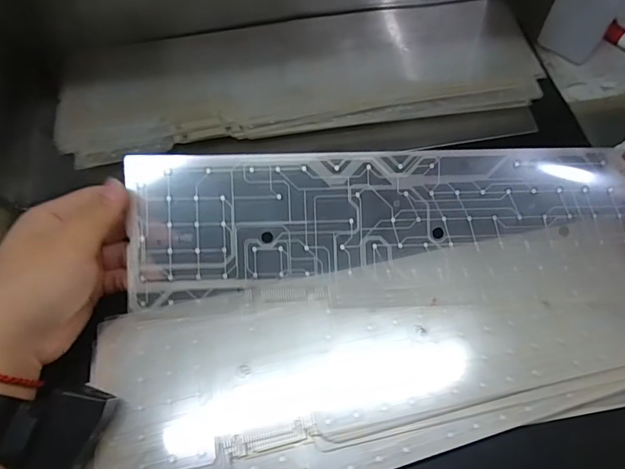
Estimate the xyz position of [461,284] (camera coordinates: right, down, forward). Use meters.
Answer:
(0.109, 0.037, 0.306)

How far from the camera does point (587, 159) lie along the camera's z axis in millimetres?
302

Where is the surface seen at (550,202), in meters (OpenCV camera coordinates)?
(0.176, -0.023, 0.309)

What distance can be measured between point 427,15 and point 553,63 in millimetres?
144

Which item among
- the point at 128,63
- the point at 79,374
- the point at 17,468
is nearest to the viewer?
the point at 17,468

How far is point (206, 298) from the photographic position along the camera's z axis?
316 mm

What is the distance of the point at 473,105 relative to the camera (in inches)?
15.71

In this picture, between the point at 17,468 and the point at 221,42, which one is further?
the point at 221,42

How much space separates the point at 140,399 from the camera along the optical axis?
29.1 centimetres

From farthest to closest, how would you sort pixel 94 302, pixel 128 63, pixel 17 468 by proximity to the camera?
pixel 128 63
pixel 94 302
pixel 17 468

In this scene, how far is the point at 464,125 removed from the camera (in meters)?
0.407

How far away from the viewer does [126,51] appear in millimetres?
482

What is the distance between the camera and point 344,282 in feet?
1.022

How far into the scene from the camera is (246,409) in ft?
0.929

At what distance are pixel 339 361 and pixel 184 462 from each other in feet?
0.382

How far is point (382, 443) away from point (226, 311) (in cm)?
14.0

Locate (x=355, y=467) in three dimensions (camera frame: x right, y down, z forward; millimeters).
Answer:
(28, 148, 262)

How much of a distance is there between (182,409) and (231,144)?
0.778 ft

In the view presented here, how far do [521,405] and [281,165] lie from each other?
0.234 metres

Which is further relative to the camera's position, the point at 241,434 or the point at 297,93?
the point at 297,93

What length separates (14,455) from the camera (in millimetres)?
257

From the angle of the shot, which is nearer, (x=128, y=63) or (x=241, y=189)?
(x=241, y=189)

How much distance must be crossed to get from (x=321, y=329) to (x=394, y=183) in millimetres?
117
